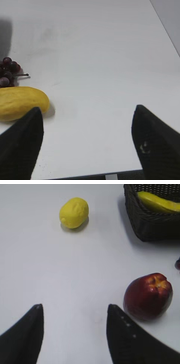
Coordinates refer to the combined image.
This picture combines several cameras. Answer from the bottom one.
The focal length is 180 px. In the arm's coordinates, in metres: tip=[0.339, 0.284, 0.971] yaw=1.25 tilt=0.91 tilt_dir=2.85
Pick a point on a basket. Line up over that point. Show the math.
Basket: pixel (153, 223)
Spot straight below the gripper: (76, 356)
Gap right in the image ≈ 0.145 m
Gap up in the image ≈ 0.220 m
Image right, in the arm's axes = (cos(yaw), sin(yaw)) = (cos(1.25), sin(1.25)) = (0.315, 0.949)
Image up, in the arm's axes = (-sin(yaw), cos(yaw)) = (-0.949, 0.315)
Move = gap right × image right + gap up × image up = 0.145 × (0.315, 0.949) + 0.220 × (-0.949, 0.315) = (-0.163, 0.207) m
Goal = tip + move = (0.339, 0.284) + (-0.163, 0.207) = (0.176, 0.491) m
Distance to move = √((-0.163)² + 0.207²) = 0.263 m
Lined up to begin with (within 0.02 m)? 0.263 ≥ 0.02, so no
